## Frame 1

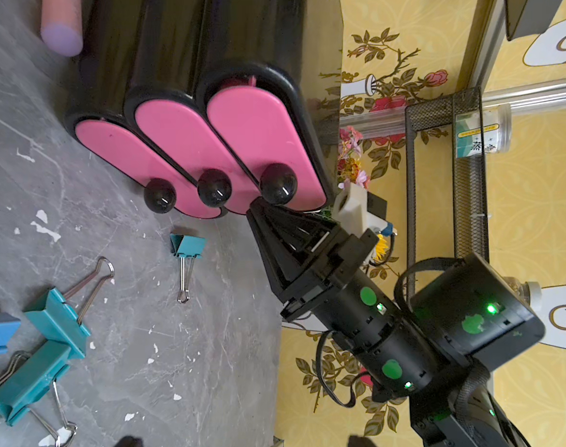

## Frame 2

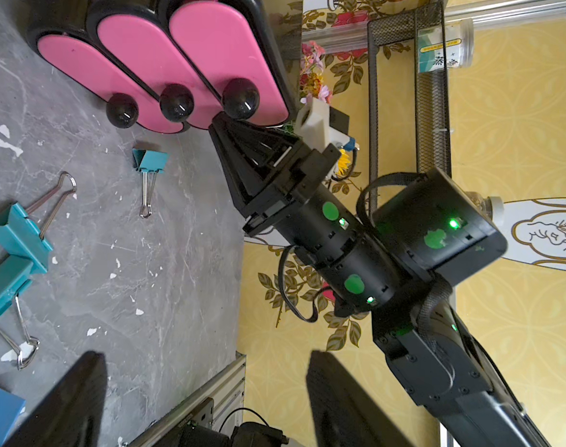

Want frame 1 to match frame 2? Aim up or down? down
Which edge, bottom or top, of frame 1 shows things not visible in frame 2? top
